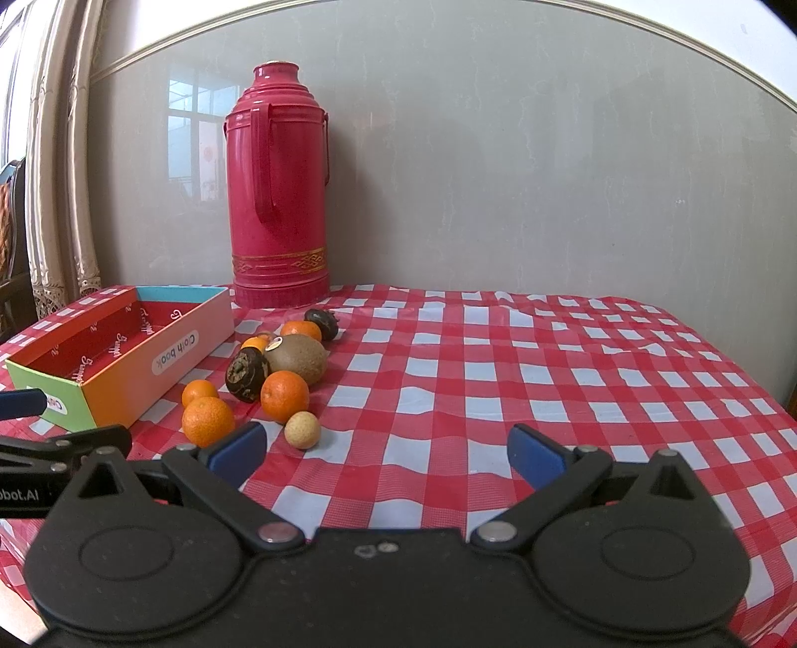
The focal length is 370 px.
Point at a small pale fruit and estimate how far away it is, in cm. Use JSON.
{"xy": [303, 428], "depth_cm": 23.7}
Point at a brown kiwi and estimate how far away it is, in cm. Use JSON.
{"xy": [300, 354], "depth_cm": 30.6}
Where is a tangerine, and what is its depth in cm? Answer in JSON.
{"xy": [286, 392], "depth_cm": 26.1}
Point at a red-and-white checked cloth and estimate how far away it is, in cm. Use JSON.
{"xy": [424, 388], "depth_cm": 32.4}
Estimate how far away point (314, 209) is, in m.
0.494
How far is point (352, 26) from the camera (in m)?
0.462
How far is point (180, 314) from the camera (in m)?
0.434
